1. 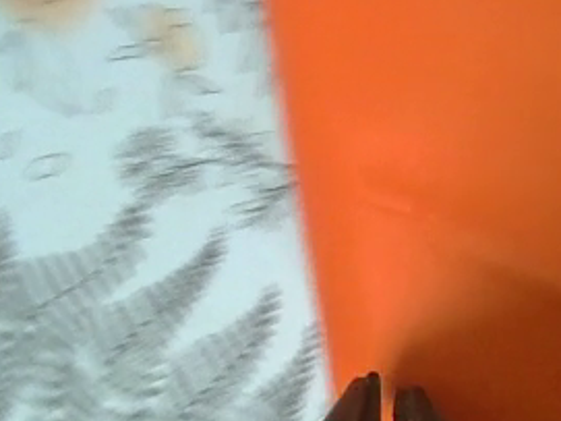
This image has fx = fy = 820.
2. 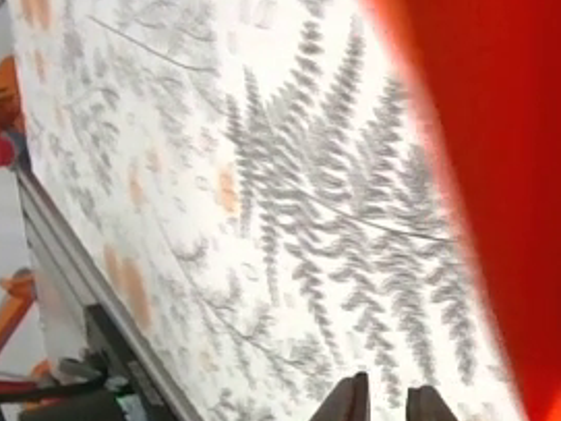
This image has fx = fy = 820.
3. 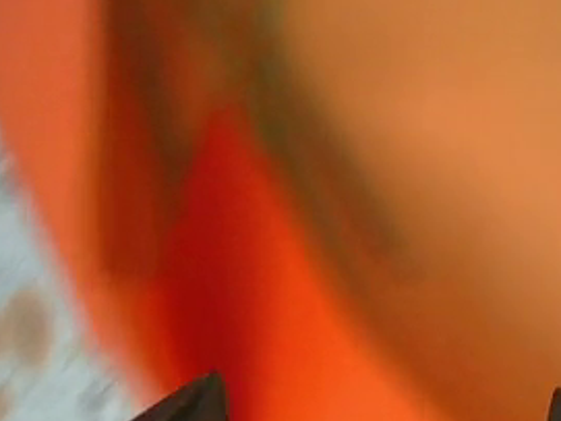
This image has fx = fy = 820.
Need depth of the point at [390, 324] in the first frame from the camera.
around 16.5 centimetres

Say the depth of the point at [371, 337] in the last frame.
around 31.7 centimetres

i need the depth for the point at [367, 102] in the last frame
around 32.1 centimetres

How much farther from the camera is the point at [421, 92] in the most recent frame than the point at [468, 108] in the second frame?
13.7 centimetres

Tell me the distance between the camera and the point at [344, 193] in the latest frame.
around 32.8 centimetres

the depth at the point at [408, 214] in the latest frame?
around 30.8 centimetres

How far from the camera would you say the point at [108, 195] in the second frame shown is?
around 45.2 centimetres

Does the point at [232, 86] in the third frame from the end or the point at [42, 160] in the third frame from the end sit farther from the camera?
the point at [42, 160] in the third frame from the end

